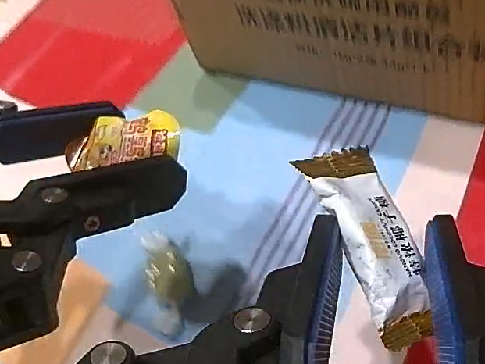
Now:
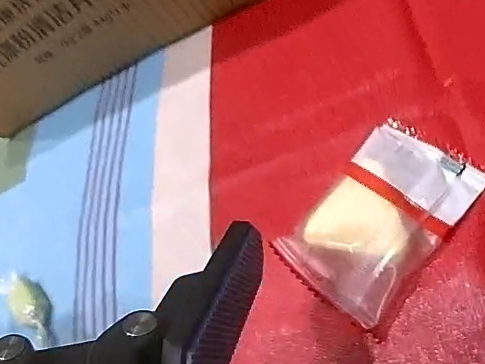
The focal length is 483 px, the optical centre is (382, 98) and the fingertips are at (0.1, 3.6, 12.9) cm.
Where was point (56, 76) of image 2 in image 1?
[304, 66]
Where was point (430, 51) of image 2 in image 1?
out of view
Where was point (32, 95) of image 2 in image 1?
[263, 61]
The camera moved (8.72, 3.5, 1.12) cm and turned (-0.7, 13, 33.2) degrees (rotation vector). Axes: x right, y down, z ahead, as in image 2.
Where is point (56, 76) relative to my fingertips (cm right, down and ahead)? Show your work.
Match in image 1: (304, 66)
Lens distortion: too large to triangulate
Estimated depth ≈ 22.9 cm
Right of the camera ≈ -18.6 cm
Down from the camera ≈ -1.3 cm
Offset = (right, down, depth) - fingertips = (-18.6, -1.3, 22.9) - (0.1, 3.6, 12.9) = (-18.7, -4.9, 10.0) cm
Between the fingers? no
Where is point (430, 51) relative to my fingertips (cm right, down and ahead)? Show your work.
Match in image 1: out of view, so can't triangulate
Estimated depth ≈ 18.3 cm
Right of the camera = (x - centre x) * depth / focal length = (430 - 382) * 18.3 / 483 = 1.8 cm
Down from the camera = (y - centre y) * depth / focal length = (51 - 98) * 18.3 / 483 = -1.8 cm
Offset = (right, down, depth) - fingertips = (1.8, -1.8, 18.3) - (0.1, 3.6, 12.9) = (1.7, -5.4, 5.4) cm
Between the fingers? no
